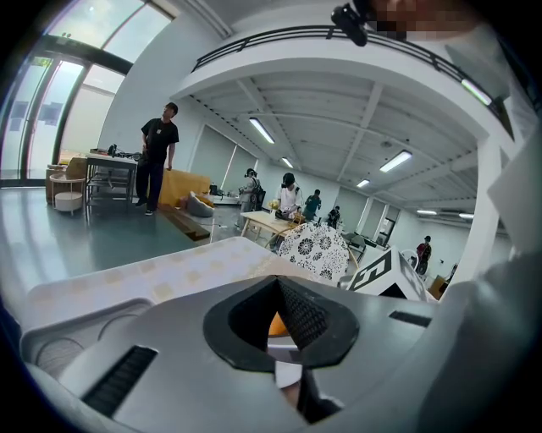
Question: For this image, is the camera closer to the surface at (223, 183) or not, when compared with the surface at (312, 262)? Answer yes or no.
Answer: no

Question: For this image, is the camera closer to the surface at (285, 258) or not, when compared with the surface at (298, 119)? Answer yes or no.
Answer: yes

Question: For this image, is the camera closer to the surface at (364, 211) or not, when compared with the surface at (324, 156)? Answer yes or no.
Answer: no

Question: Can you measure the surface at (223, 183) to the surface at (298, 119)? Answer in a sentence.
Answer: As the crow flies, the surface at (223, 183) to the surface at (298, 119) is 3.48 m.

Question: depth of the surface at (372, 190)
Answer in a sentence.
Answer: The surface at (372, 190) appears at a camera distance of 4.33 m.

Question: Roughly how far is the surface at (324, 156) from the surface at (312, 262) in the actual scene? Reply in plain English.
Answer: Straight-line distance, the surface at (324, 156) to the surface at (312, 262): 3.93 m.

